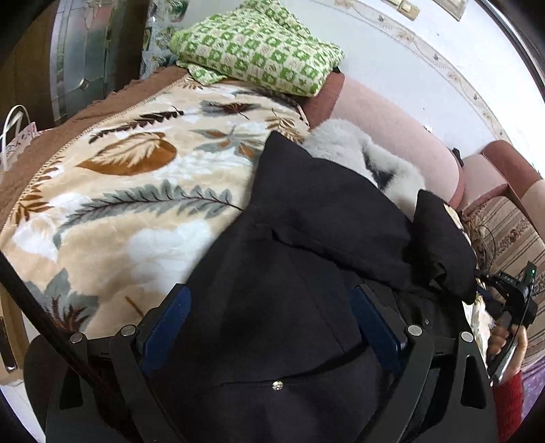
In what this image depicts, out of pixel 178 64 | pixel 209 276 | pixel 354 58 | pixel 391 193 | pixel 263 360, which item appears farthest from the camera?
pixel 354 58

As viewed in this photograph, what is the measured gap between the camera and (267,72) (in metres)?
0.474

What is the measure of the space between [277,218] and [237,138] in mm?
230

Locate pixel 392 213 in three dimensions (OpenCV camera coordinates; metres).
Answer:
(0.167, -0.019, 0.255)

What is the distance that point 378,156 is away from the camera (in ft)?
1.442

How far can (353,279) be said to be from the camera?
0.236 meters

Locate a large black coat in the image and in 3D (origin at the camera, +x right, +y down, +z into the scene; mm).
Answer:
(306, 238), at (41, 13, 241)

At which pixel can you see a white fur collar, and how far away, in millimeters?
[340,150], 369 millimeters

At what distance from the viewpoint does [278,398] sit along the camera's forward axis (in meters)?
0.129

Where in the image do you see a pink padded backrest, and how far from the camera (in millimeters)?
[391, 125], 577 millimeters

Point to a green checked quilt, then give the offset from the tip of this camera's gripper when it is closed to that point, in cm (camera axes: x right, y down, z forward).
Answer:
(258,57), offset (-3.5, -51.1, 31.6)

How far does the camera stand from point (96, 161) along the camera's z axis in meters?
0.215

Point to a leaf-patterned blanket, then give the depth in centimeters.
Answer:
[136,204], 21.1 centimeters

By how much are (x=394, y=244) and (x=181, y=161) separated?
1.079ft

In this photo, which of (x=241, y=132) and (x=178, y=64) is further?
(x=178, y=64)

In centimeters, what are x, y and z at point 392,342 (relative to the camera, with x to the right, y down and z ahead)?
(4.7, 4.5, 6.3)

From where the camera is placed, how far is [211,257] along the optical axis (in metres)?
0.179

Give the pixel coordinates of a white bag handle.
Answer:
(18,122)

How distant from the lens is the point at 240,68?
19.08 inches

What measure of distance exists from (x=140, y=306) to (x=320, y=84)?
2.211 feet

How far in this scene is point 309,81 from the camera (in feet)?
1.529

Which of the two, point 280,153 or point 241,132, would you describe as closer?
point 280,153

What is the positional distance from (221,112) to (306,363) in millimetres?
507
